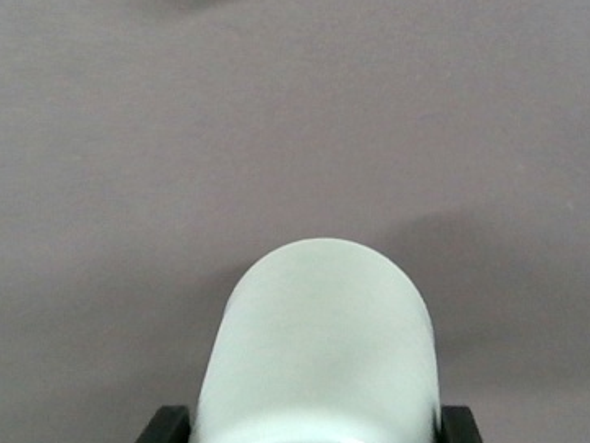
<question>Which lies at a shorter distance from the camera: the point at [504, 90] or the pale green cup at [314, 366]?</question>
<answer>The pale green cup at [314, 366]</answer>
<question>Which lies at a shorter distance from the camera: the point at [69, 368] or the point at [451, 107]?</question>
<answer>The point at [451, 107]</answer>
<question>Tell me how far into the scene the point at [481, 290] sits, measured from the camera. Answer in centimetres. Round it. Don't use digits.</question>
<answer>Twenty-six centimetres</answer>
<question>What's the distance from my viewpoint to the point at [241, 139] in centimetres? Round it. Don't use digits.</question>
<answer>Twenty-six centimetres</answer>
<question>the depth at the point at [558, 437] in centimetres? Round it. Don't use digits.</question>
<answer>Twenty-eight centimetres</answer>
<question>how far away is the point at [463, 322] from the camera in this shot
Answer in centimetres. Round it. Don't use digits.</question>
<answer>Twenty-seven centimetres</answer>
